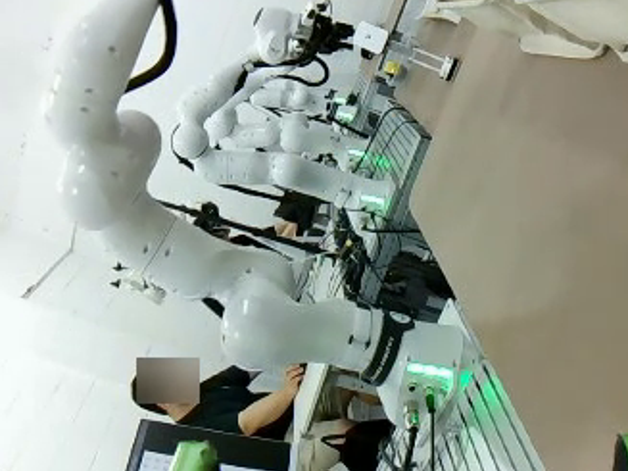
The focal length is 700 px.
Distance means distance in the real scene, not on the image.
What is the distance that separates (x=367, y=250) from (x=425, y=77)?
689 millimetres

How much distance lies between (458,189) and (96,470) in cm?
316.3

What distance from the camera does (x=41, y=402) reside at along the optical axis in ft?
12.559

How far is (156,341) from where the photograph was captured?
489.6 centimetres

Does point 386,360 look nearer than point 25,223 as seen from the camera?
Yes

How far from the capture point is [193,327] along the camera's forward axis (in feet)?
16.988

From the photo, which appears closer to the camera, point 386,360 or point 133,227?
point 133,227

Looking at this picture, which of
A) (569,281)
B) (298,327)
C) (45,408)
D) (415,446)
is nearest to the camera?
(569,281)

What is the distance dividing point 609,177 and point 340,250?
2.086m

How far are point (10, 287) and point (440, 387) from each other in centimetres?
446.5

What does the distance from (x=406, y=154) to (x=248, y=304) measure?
1.349m

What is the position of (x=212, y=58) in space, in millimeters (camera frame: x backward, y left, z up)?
(-4685, 720, 1211)

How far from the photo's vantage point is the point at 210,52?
4674mm

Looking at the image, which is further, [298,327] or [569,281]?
[298,327]

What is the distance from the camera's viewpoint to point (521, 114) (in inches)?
32.74

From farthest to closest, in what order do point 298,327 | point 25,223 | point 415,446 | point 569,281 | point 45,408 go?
1. point 25,223
2. point 45,408
3. point 415,446
4. point 298,327
5. point 569,281

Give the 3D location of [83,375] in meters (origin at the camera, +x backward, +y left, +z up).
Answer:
(-4.229, 1.486, -0.862)

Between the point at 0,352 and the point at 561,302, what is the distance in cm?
419.3

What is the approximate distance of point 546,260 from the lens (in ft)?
2.079

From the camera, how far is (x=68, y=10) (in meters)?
4.387

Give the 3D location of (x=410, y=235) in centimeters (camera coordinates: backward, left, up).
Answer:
(-216.8, -29.9, 0.1)

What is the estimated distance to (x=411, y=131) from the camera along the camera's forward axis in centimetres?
233.5

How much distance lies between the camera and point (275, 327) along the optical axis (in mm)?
1049
